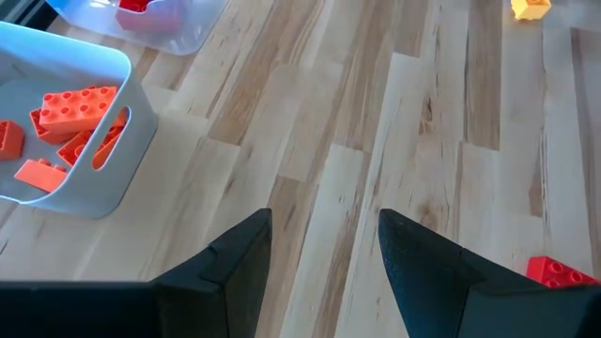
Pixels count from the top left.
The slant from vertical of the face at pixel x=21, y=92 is 88°.
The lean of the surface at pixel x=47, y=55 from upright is 4°.
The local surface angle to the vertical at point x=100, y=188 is 7°.
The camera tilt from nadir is 23°.
